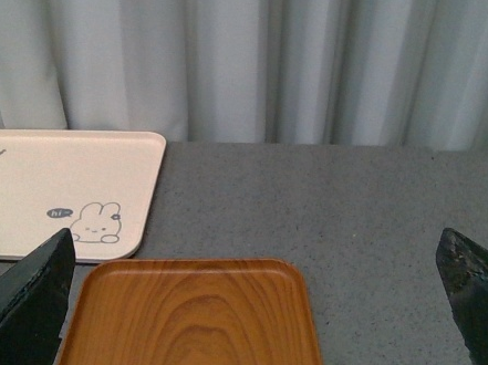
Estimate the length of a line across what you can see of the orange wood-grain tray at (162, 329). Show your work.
True size: about 21.9 cm
Opposite edges: (69, 329), (314, 329)
Size in the image = 314 - 69 = 245 px
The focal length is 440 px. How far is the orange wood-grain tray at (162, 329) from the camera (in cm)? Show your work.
Distance from the camera = focal length * true size / size in the image = 440 * 21.9 / 245 = 39.3 cm
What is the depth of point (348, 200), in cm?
56.0
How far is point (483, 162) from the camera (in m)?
0.64
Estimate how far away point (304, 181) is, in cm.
59.9
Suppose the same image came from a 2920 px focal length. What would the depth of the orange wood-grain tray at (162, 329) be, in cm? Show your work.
Distance from the camera = focal length * true size / size in the image = 2920 * 21.9 / 245 = 261.0 cm
